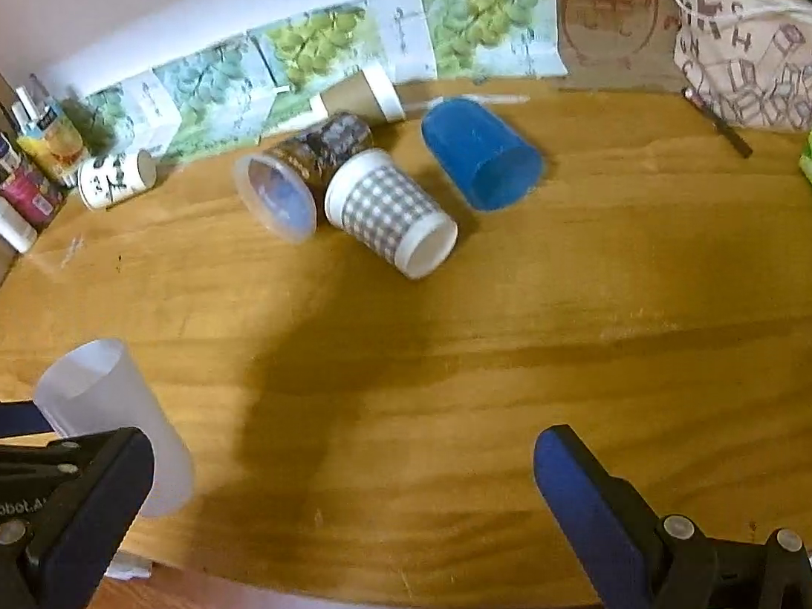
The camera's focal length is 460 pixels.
<question>The grey checked paper cup located at (373, 200) is not as close as the white plastic cup located at (92, 391) to which side edge of the photo, right or left? Format: JSON</question>
<answer>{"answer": "left"}</answer>
<question>If you traced a finger across the picture starting from its right side, would it hit the white plastic cup located at (92, 391) after the grey checked paper cup located at (373, 200)? Format: JSON</question>
<answer>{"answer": "yes"}</answer>
<question>If you read the image row by row starting at the top edge, which of the white plastic cup located at (92, 391) or the blue cup located at (492, 167) comes up first? Format: JSON</question>
<answer>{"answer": "the blue cup"}</answer>
<question>Lowering the maximum range of a depth filter until one of the blue cup located at (492, 167) or the white plastic cup located at (92, 391) is dropped, which goes first? Format: JSON</question>
<answer>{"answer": "the blue cup"}</answer>
